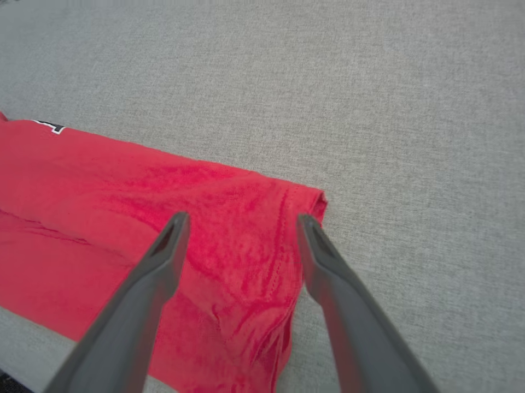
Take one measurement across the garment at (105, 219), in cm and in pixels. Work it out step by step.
Real size ≈ 14.6 cm
Opposite edges: (72, 338), (127, 142)
Size in pixels = √((127 − 72)² + (338 − 142)²) = 204 px
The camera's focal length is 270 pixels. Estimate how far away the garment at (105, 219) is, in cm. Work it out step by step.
Distance = focal length × real size / size in pixels = 270 × 14.6 / 204 = 19.3 cm
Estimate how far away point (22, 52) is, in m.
0.341
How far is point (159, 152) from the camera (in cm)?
20.3
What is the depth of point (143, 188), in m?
0.196
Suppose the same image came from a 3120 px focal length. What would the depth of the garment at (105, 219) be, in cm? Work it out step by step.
Distance = focal length × real size / size in pixels = 3120 × 14.6 / 204 = 223.3 cm
